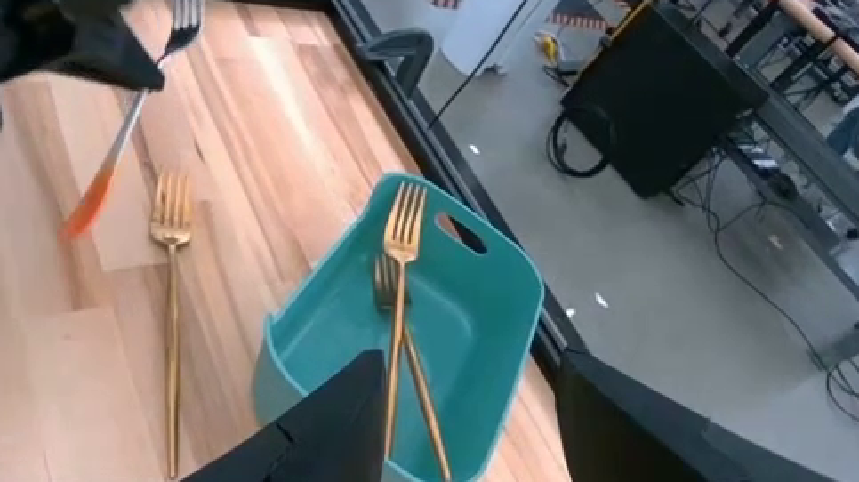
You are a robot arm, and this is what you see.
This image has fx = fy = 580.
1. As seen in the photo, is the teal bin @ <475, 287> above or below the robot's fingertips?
above
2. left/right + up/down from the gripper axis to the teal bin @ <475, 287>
31 millimeters to the right / 116 millimeters down
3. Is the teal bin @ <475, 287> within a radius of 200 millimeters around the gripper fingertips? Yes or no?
no
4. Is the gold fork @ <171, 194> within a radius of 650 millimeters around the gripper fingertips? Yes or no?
yes
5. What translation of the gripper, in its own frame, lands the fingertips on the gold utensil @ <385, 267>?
39 millimeters to the left / 91 millimeters down / 305 millimeters forward
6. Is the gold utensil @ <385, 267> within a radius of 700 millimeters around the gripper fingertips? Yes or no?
yes
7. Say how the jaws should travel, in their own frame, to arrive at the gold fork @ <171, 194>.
195 millimeters to the left / 39 millimeters down / 317 millimeters forward
